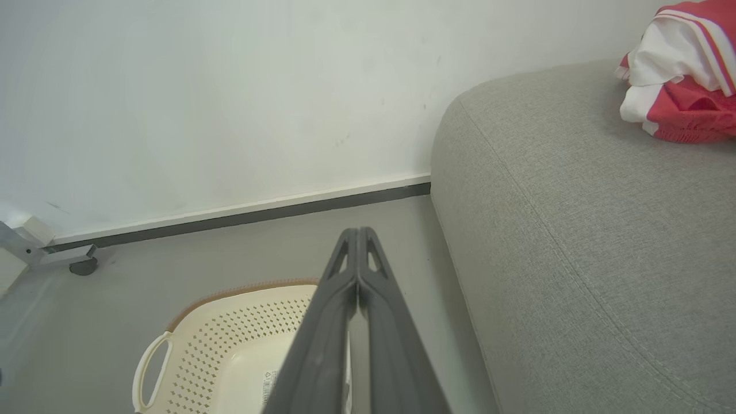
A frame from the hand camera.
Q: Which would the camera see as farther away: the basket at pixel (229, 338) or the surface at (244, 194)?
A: The surface at (244, 194) is the farther one.
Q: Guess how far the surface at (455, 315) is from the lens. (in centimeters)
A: Approximately 49.6 cm.
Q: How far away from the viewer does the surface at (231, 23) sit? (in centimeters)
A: It's 47.4 cm away.
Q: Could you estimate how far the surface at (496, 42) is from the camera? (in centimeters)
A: About 52.0 cm.
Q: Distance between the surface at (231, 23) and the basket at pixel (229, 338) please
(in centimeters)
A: That's roughly 54.7 cm.
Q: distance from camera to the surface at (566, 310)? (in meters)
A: The depth is 0.216 m.
